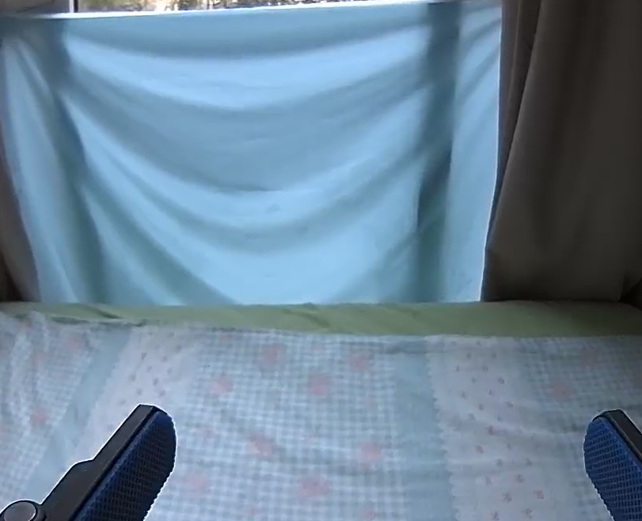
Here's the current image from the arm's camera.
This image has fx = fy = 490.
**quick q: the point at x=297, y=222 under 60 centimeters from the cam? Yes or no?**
No

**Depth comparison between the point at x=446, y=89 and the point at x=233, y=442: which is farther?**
point at x=446, y=89

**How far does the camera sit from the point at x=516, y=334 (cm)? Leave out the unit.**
90.8

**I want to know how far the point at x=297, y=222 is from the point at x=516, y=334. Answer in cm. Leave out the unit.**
57.4

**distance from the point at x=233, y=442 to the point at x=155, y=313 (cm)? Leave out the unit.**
40.6

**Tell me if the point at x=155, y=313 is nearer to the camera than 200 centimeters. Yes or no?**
Yes

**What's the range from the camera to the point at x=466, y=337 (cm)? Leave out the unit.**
90.7

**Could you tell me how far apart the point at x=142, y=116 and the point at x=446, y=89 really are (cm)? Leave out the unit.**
70.4

